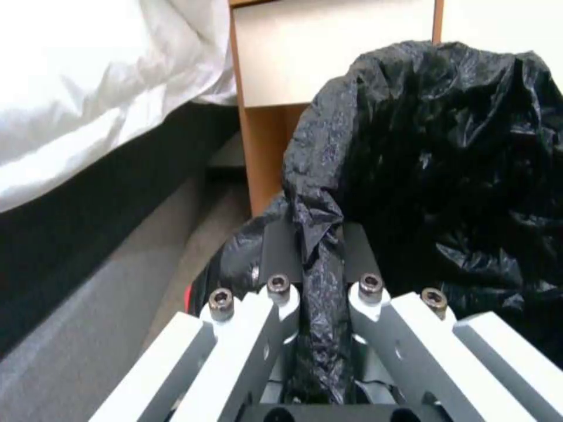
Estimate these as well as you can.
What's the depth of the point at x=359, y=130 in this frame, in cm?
13.4 centimeters

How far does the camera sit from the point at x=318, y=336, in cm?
8.9 centimeters

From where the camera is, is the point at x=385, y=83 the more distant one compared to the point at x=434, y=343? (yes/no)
Yes

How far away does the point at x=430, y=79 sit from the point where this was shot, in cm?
15.7 centimeters

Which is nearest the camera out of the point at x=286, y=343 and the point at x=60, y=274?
The point at x=286, y=343

